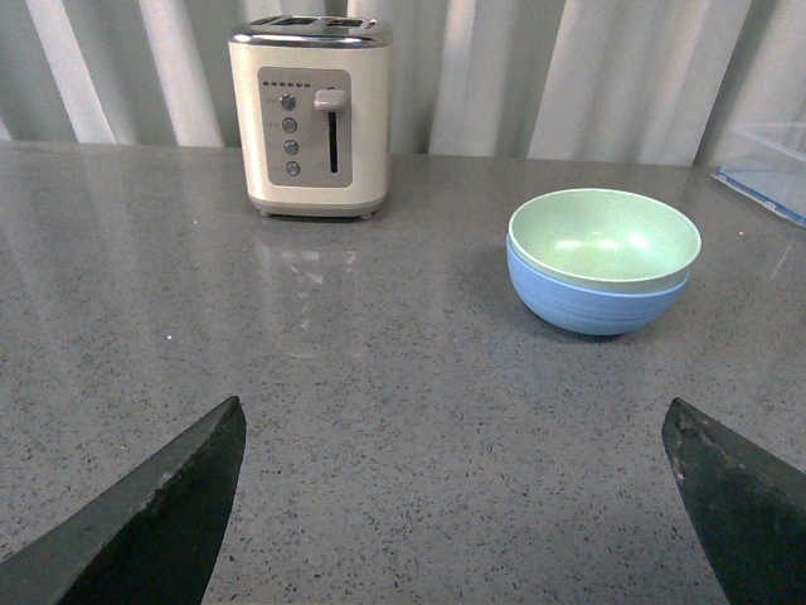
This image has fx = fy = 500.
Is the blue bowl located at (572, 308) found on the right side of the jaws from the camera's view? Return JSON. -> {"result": true}
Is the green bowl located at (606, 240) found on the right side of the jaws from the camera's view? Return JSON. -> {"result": true}
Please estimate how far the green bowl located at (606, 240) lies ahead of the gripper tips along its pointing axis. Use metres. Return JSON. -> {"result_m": 0.331}
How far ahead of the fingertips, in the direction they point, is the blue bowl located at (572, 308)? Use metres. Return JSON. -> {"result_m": 0.228}
